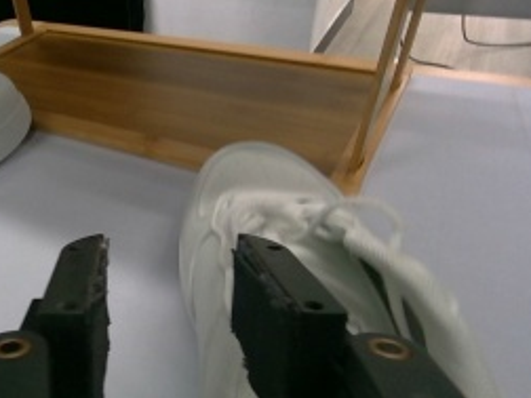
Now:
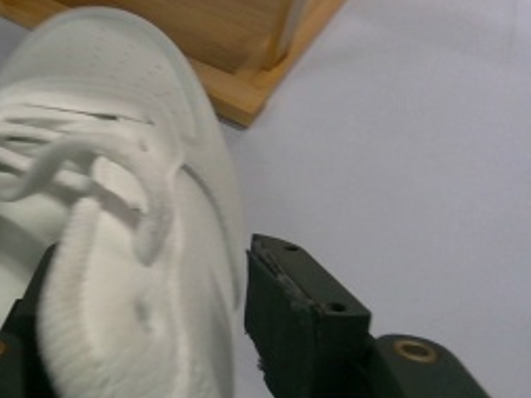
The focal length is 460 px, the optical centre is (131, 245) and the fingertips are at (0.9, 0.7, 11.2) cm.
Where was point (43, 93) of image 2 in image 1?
[259, 192]
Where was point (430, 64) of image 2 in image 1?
[471, 156]
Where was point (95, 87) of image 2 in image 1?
[278, 188]
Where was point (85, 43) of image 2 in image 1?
[252, 164]
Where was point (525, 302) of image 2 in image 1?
out of view
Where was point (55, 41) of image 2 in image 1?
[229, 164]
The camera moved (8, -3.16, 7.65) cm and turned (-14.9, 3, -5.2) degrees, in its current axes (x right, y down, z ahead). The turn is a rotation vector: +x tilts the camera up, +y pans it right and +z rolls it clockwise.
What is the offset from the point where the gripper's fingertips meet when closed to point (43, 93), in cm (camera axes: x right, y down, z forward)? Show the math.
In image 1: (259, 192)
Lens distortion: small
With the camera's turn undone = (259, 192) rotated by (14.9, -3, 5.2) degrees = (251, 78)
Disparity in x = 251 - 43 = 208 px
Pixels from centre = 251 - 131 = 120 px
Depth = (focal length * move right - pixels from centre * move ahead) / disparity = (460 * 8 - 120 * 7.65) / 208 = (3680 - 918) / 208 = 2762 / 208 = 13.3 cm
Right of the camera = (x - centre x) * depth / focal length = (43 - 131) * 13.3 / 460 = -2.5 cm
Down from the camera = (y - centre y) * depth / focal length = (93 - 245) * 13.3 / 460 = -4.4 cm
Offset = (right, down, depth) - fingertips = (-2.5, -4.4, 13.3) - (0.9, 0.7, 11.2) = (-3.4, -5.1, 2.1) cm
Is that point where the fingertips would close? no
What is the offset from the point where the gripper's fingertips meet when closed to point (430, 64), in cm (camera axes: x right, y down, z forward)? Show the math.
In image 1: (471, 156)
Lens distortion: small
With the camera's turn undone = (471, 156) rotated by (14.9, -3, 5.2) degrees = (472, 62)
Disparity in x = 472 - 430 = 42 px
Pixels from centre = 472 - 131 = 341 px
Depth = (focal length * move right - pixels from centre * move ahead) / disparity = (460 * 8 - 341 * 7.65) / 42 = (3680 - 2608.65) / 42 = 1071.35 / 42 = 25.5 cm
Right of the camera ≈ 16.8 cm
Down from the camera ≈ -10.2 cm
Offset = (right, down, depth) - fingertips = (16.8, -10.2, 25.5) - (0.9, 0.7, 11.2) = (15.9, -10.9, 14.3) cm
Is that point where the fingertips would close? no
